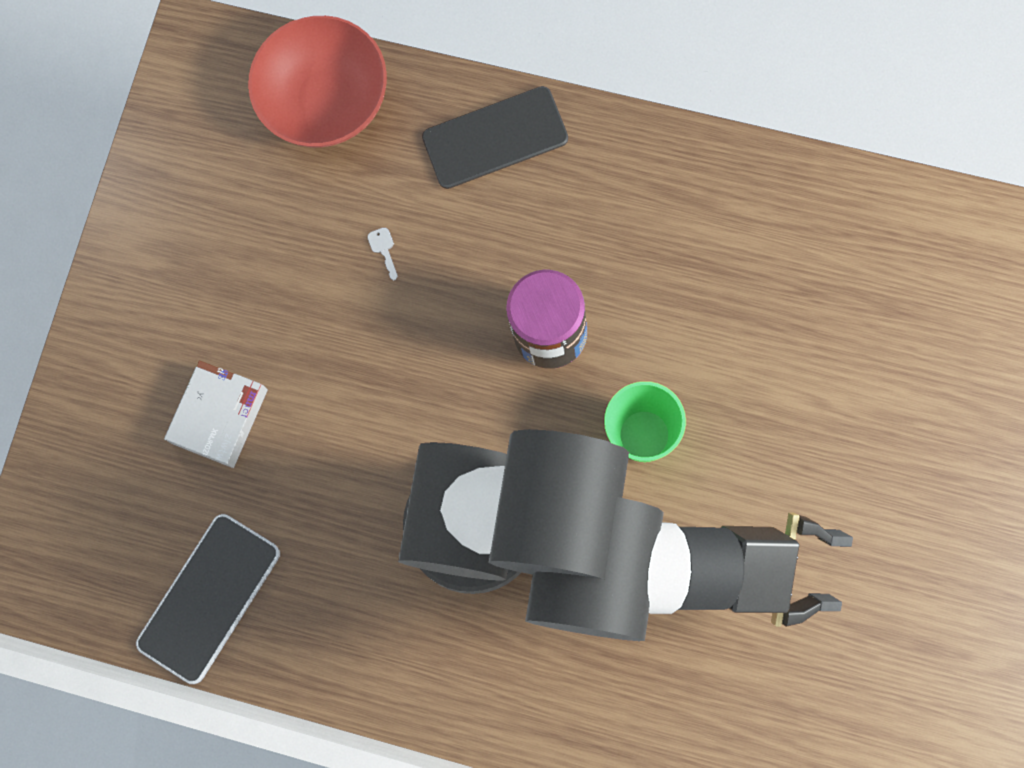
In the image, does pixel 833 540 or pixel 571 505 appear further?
pixel 833 540

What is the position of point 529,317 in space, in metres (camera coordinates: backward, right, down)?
(-1.522, 0.017, -0.063)

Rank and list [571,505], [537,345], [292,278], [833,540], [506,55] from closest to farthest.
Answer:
[571,505] < [833,540] < [537,345] < [292,278] < [506,55]

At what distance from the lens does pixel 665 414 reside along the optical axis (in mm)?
1581

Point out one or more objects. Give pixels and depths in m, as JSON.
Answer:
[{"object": "can", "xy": [547, 318], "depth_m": 1.521}, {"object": "box", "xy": [216, 414], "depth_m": 1.609}]

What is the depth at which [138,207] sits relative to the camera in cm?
169.0

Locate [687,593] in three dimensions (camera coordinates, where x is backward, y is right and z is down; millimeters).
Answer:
(-1354, 147, 176)

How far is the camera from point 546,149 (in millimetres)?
1665

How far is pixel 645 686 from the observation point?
1551 mm

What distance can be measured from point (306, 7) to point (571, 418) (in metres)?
1.142

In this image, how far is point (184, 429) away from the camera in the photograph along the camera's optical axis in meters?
1.608

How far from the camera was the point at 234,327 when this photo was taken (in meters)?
1.655

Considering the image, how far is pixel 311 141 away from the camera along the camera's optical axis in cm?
167.0

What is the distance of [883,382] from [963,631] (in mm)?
253

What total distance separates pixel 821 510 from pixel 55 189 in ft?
4.593

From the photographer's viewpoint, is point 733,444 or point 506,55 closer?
point 733,444

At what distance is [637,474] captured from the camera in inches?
62.78

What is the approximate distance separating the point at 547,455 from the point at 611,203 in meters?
0.438
